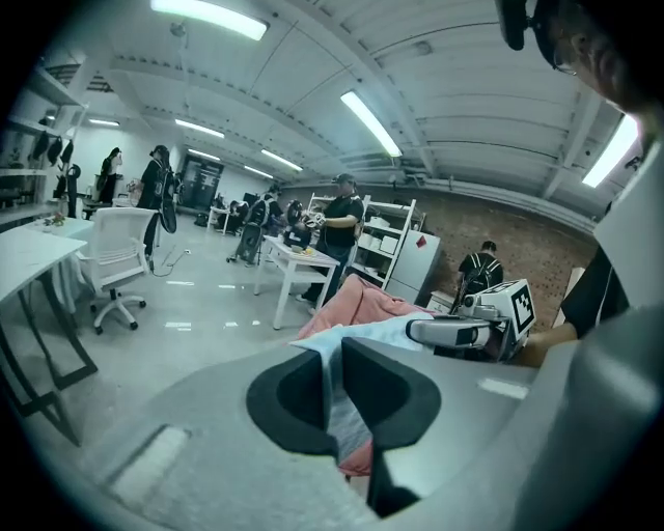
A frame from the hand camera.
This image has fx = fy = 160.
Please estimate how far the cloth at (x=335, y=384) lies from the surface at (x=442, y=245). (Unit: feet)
About 10.6 ft
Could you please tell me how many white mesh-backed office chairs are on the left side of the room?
One chair.
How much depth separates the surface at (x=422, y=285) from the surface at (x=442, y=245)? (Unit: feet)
About 1.2 ft
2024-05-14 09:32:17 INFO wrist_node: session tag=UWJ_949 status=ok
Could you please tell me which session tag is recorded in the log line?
The session tag recorded is UWJ_949.
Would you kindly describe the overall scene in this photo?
This is a wide, fisheye view of a bright indoor workspace with a shiny floor and long ceiling lights. Several people are standing around the room among tables and shelves. In the foreground, a gripper with dark padded jaws is near some pink and pale fabric.
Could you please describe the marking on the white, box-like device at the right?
It has a black-and-white square marker pattern on its face.
